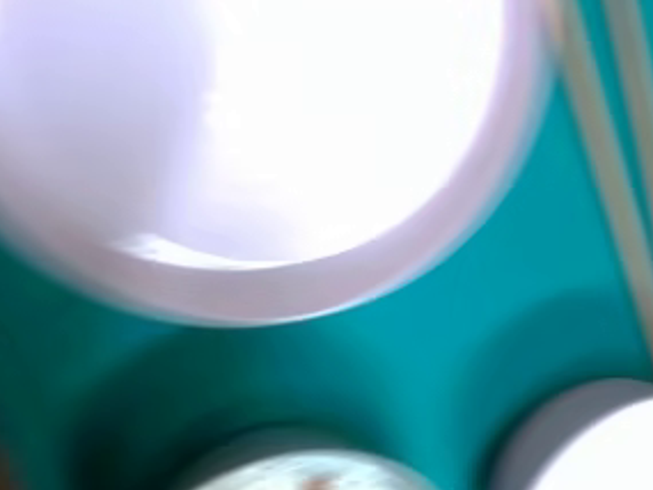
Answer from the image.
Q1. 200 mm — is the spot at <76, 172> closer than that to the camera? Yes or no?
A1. no

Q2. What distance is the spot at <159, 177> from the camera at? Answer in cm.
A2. 25.0 cm

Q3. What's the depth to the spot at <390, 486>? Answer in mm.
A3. 282 mm

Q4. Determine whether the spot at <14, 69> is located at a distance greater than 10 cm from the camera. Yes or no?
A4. yes

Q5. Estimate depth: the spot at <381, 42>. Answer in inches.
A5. 10.0 in

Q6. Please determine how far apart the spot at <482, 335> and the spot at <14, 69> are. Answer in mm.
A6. 180 mm

